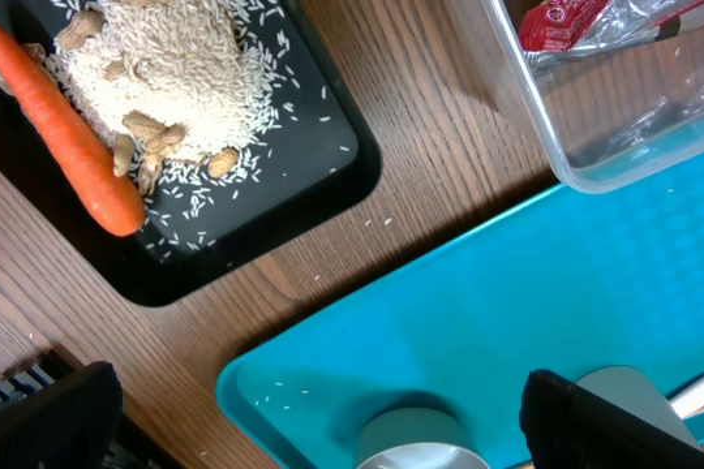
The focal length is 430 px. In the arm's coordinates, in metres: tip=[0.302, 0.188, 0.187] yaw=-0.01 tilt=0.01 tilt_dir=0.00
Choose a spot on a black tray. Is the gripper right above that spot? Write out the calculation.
Black tray: pixel (304, 193)
Where the gripper would land: (317, 155)
Gap right in the picture ≈ -0.009 m
Gap up in the picture ≈ -0.026 m
Picture right, in the arm's axes = (cos(yaw), sin(yaw)) = (cos(-0.01), sin(-0.01)) = (1.000, -0.010)
Picture up, in the arm's axes = (-sin(yaw), cos(yaw)) = (0.010, 1.000)
Move = gap right × picture right + gap up × picture up = -0.009 × (1.000, -0.010) + (-0.026) × (0.010, 1.000) = (-0.009, -0.026) m
Target = tip + move = (0.302, 0.188) + (-0.009, -0.026) = (0.293, 0.162) m
Distance to move = √((-0.009)² + (-0.026)²) = 0.028 m
Lined up (within 0.02 m)? 0.028 ≥ 0.02, so no
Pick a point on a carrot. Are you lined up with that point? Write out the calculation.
Carrot: pixel (107, 193)
Where the gripper would land: (317, 155)
Gap right in the picture ≈ -0.125 m
Gap up in the picture ≈ -0.017 m
Picture right, in the arm's axes = (cos(yaw), sin(yaw)) = (cos(-0.01), sin(-0.01)) = (1.000, -0.010)
Picture up, in the arm's axes = (-sin(yaw), cos(yaw)) = (0.010, 1.000)
Move = gap right × picture right + gap up × picture up = -0.125 × (1.000, -0.010) + (-0.017) × (0.010, 1.000) = (-0.125, -0.016) m
Target = tip + move = (0.302, 0.188) + (-0.125, -0.016) = (0.177, 0.172) m
Distance to move = √((-0.125)² + (-0.016)²) = 0.126 m
Lined up (within 0.02 m)? 0.126 ≥ 0.02, so no
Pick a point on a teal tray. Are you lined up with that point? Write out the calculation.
Teal tray: pixel (586, 285)
Where the gripper would land: (317, 155)
Gap right in the picture ≈ 0.199 m
Gap up in the picture ≈ -0.095 m
Picture right, in the arm's axes = (cos(yaw), sin(yaw)) = (cos(-0.01), sin(-0.01)) = (1.000, -0.010)
Picture up, in the arm's axes = (-sin(yaw), cos(yaw)) = (0.010, 1.000)
Move = gap right × picture right + gap up × picture up = 0.199 × (1.000, -0.010) + (-0.095) × (0.010, 1.000) = (0.198, -0.097) m
Target = tip + move = (0.302, 0.188) + (0.198, -0.097) = (0.500, 0.091) m
Distance to move = √(0.198² + (-0.097)²) = 0.220 m
Lined up (within 0.02 m)? 0.220 ≥ 0.02, so no
